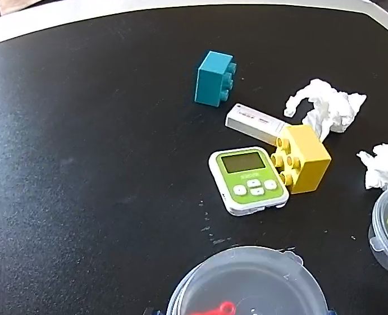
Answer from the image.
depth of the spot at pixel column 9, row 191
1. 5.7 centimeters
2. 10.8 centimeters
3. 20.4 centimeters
3.
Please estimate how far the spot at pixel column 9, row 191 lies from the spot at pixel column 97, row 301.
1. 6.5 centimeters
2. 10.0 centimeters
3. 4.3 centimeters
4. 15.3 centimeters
2.
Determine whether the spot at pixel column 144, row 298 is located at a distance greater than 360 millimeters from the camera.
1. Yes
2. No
2.
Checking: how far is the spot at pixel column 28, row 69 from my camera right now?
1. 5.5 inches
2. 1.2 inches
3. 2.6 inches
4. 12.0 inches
4.
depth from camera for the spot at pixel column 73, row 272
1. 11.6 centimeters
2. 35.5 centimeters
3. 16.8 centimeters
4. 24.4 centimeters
3.
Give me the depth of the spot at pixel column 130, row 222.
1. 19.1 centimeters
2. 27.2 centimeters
1.
